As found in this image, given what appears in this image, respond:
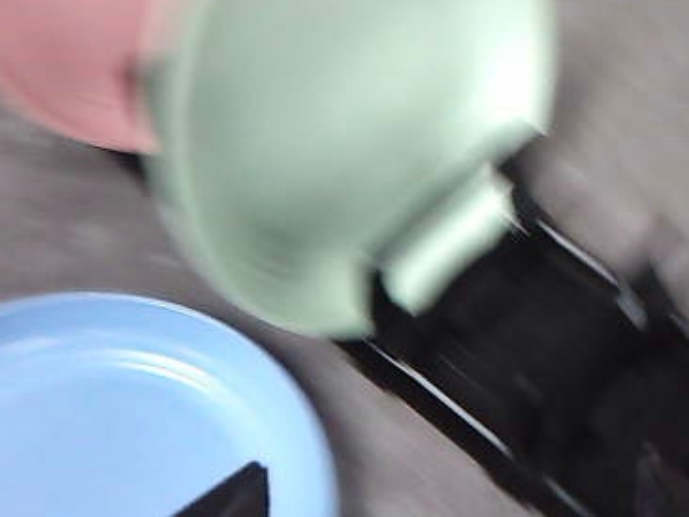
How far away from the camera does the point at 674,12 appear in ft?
1.68

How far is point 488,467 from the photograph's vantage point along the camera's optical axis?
1.159 feet

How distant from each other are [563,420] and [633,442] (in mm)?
36

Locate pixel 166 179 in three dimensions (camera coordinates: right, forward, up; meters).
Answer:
(-0.057, 0.288, 0.026)

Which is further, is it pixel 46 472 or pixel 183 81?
pixel 46 472

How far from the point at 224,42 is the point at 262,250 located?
3.09 inches

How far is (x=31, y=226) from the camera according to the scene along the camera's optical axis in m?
0.42

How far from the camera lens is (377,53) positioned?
360mm

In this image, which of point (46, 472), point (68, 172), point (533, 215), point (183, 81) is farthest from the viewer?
point (68, 172)

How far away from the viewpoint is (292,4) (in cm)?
32.2

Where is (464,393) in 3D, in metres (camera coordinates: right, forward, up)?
(0.052, 0.367, -0.060)

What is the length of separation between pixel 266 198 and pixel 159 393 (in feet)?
0.33

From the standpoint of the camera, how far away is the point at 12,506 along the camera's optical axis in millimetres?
350

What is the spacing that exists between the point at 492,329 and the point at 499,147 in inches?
3.43

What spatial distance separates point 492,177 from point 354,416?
129mm

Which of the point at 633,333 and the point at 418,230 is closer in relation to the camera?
the point at 633,333

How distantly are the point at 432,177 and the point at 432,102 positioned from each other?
0.115 ft

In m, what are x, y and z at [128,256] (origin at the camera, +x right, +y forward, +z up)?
(-0.099, 0.413, 0.001)

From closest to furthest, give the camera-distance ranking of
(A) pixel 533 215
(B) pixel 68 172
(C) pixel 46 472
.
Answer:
(C) pixel 46 472, (A) pixel 533 215, (B) pixel 68 172

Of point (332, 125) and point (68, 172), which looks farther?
point (68, 172)

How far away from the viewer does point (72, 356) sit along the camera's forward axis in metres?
0.38

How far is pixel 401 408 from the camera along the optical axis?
1.223 ft

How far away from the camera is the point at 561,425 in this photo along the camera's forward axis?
337mm
